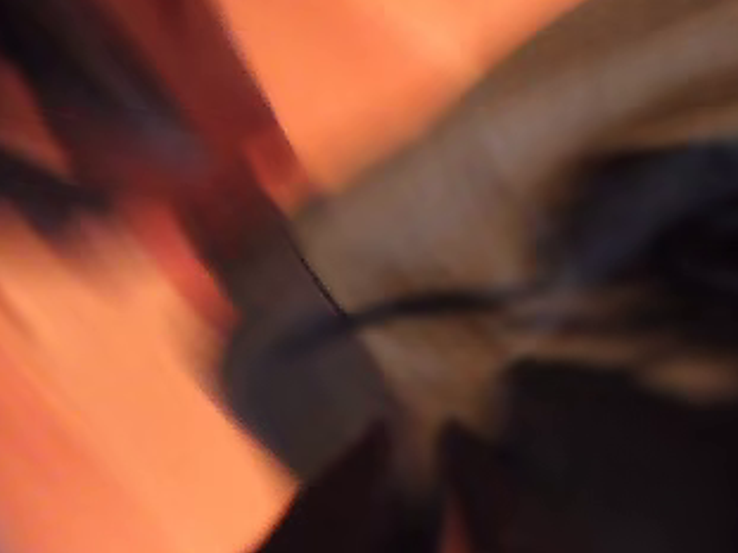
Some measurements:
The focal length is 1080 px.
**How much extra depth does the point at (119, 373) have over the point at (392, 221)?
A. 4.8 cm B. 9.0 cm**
A

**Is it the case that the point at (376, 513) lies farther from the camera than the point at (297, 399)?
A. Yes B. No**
B

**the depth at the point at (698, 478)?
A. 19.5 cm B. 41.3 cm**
A

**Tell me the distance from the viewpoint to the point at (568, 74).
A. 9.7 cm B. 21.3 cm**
B

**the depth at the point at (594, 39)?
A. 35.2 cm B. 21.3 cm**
B

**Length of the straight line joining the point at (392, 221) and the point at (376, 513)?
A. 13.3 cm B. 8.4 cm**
A

